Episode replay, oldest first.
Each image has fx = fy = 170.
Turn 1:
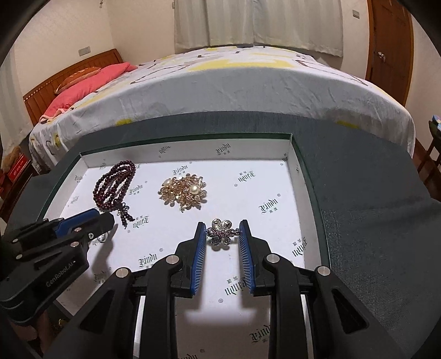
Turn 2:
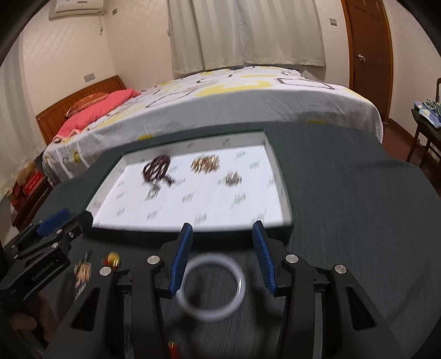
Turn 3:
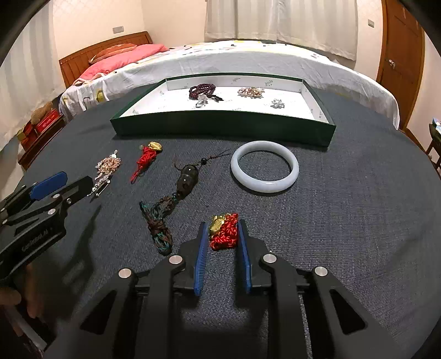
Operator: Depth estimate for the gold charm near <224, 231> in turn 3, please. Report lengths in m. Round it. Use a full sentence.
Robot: The estimated depth of the gold charm near <224, 231> in turn 3 from the camera is 0.12 m.
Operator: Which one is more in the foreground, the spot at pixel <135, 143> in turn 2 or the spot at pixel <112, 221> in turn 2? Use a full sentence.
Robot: Weighing the spot at pixel <135, 143> in turn 2 against the spot at pixel <112, 221> in turn 2 for camera distance, the nearer is the spot at pixel <112, 221> in turn 2.
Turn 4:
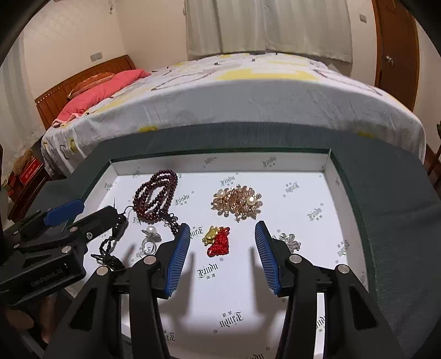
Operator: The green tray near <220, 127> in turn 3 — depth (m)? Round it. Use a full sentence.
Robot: The range from the camera to the green tray near <220, 127> in turn 3 is 0.20 m.
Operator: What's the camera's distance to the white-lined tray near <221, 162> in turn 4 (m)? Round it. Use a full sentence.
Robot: The distance between the lens and the white-lined tray near <221, 162> in turn 4 is 0.20 m.
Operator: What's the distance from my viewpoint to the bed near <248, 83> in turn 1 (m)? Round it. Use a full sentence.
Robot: The bed near <248, 83> in turn 1 sits 0.29 m from the camera.
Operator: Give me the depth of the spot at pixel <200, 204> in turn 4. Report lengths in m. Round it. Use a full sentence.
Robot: Measured from the camera, the spot at pixel <200, 204> in turn 4 is 0.18 m away.
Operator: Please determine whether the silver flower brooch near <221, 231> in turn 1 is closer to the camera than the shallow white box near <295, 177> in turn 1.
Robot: yes
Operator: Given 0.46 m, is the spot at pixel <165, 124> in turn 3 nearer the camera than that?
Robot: yes
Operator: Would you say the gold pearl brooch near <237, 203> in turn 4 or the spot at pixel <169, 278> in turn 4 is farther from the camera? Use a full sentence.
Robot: Of the gold pearl brooch near <237, 203> in turn 4 and the spot at pixel <169, 278> in turn 4, the one farther from the camera is the gold pearl brooch near <237, 203> in turn 4.
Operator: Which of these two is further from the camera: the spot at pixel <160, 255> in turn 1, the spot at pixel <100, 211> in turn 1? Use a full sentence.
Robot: Comparing the spot at pixel <100, 211> in turn 1 and the spot at pixel <160, 255> in turn 1, the more distant object is the spot at pixel <100, 211> in turn 1.
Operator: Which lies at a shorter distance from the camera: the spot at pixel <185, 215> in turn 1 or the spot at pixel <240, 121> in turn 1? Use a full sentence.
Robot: Of the spot at pixel <185, 215> in turn 1 and the spot at pixel <240, 121> in turn 1, nearest the camera position is the spot at pixel <185, 215> in turn 1.
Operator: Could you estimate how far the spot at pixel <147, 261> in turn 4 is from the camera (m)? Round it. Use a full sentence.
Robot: The camera depth at the spot at pixel <147, 261> in turn 4 is 0.07 m.
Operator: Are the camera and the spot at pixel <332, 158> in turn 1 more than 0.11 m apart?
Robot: yes
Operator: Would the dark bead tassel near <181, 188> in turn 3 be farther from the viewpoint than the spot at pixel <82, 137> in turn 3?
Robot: no
